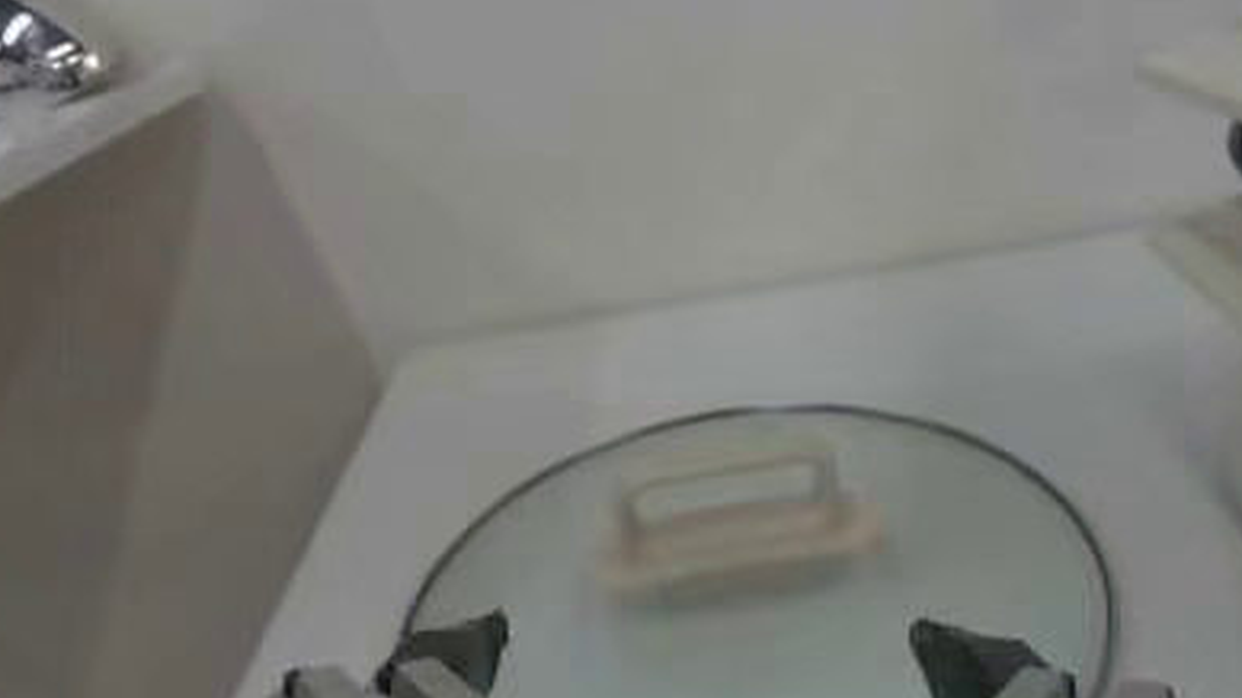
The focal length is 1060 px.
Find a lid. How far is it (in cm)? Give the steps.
Position in the image: (712, 568)
Edges: (441, 565), (1106, 577)
Size in pixels = √((1106 - 441)² + (577 - 565)²) = 665 px
Physical size ≈ 27.7 cm
Depth = focal length × physical size / size in pixels = 1060 × 27.7 / 665 = 44.2 cm
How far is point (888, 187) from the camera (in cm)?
66.2
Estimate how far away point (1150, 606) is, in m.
0.382
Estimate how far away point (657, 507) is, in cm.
41.5
